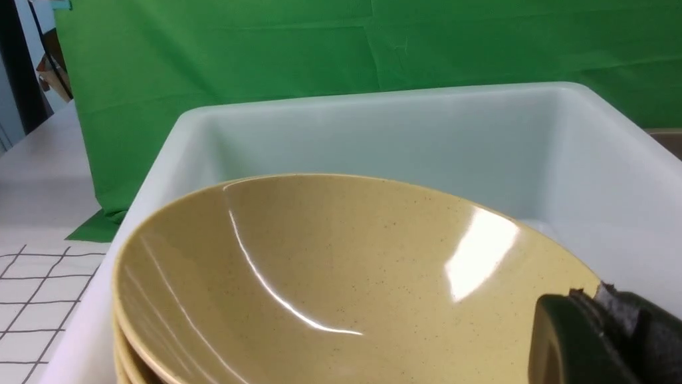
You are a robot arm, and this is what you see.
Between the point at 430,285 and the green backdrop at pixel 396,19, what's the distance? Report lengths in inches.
12.6

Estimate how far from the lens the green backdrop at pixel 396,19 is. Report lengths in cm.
57.1

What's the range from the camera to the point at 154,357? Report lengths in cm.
20.1

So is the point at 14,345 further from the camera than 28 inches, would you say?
No

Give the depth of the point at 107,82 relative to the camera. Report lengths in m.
0.601

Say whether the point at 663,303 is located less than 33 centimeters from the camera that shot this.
No

